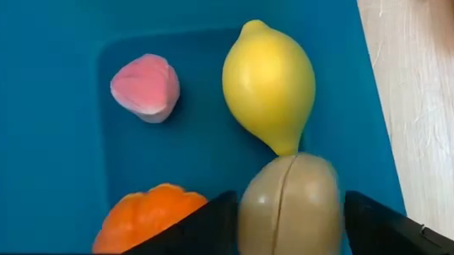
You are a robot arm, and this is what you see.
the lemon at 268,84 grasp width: 5 cm
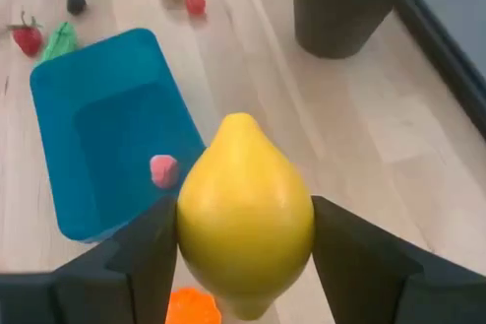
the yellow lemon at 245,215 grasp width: 5 cm
